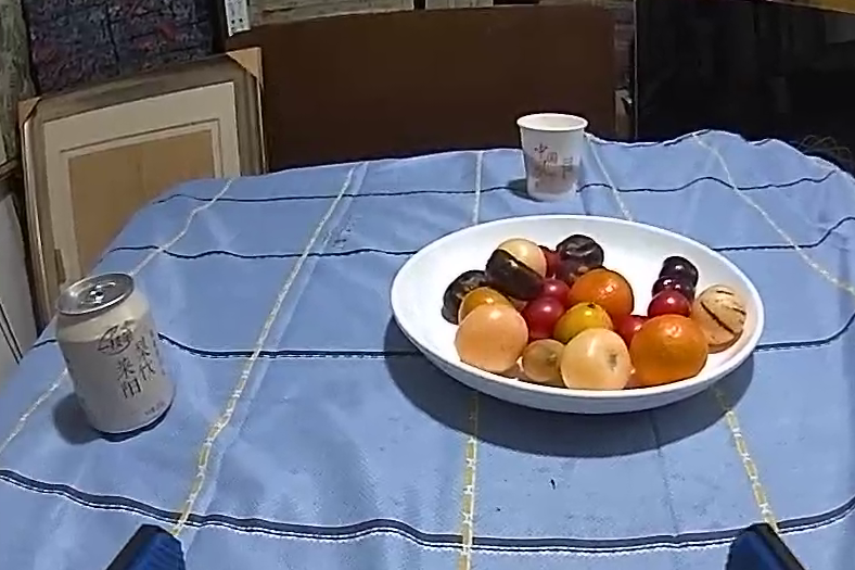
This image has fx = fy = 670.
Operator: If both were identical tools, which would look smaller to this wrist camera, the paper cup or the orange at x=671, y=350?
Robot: the paper cup
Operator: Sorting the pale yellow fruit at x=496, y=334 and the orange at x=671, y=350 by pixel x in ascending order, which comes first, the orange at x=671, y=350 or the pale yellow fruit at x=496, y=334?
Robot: the pale yellow fruit
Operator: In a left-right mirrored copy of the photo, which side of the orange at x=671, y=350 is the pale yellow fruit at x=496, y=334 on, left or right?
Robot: right
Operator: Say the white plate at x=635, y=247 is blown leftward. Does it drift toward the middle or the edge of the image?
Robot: the middle
